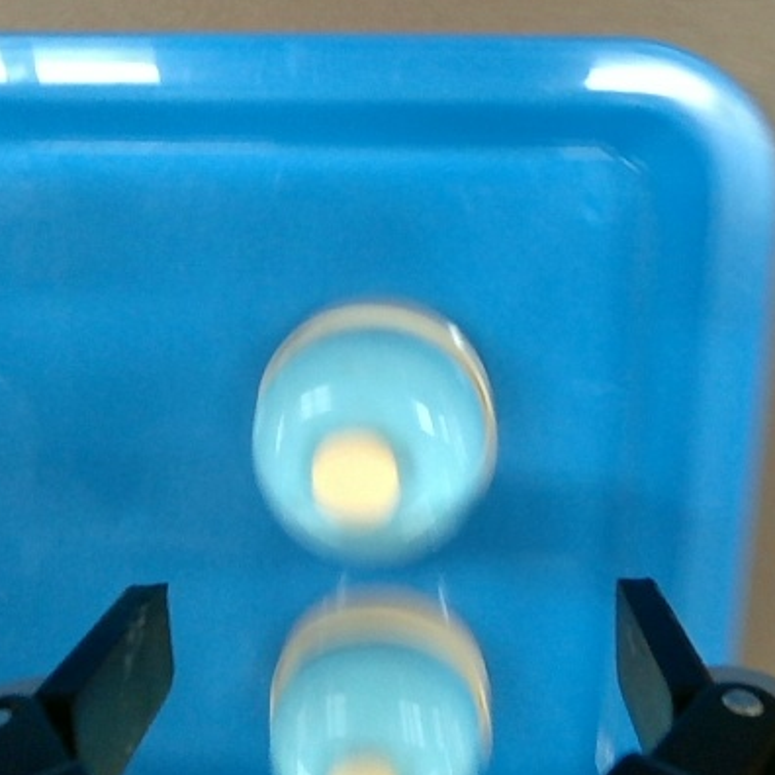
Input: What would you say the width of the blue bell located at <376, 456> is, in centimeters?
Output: roughly 5.8 centimeters
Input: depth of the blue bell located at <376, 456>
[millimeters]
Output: roughly 168 millimeters
